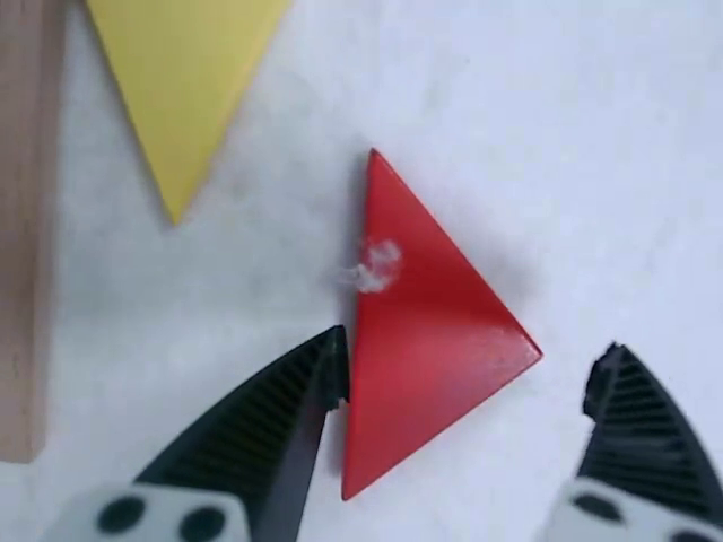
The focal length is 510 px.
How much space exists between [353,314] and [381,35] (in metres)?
0.07

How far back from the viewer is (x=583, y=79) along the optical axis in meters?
0.12

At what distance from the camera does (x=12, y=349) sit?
125mm

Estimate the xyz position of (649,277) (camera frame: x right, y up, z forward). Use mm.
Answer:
(74, -2, 138)

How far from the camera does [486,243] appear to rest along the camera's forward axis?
0.13 m

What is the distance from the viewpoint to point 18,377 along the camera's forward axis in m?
0.13

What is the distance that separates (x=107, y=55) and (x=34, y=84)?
0.055 ft

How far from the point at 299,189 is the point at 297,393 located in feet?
0.17

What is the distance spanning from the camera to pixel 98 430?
0.14m

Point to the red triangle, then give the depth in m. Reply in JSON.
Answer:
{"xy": [423, 328], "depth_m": 0.126}

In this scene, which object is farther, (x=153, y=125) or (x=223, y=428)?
(x=153, y=125)

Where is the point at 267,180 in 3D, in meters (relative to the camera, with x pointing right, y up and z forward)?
(-0.026, 0.022, 0.125)

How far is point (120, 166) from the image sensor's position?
0.12 m

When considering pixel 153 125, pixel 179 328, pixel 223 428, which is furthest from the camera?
pixel 179 328

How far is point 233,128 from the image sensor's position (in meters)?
0.12

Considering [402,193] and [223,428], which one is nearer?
[223,428]

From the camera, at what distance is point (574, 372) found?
0.14 m

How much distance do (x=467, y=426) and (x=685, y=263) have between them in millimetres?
74
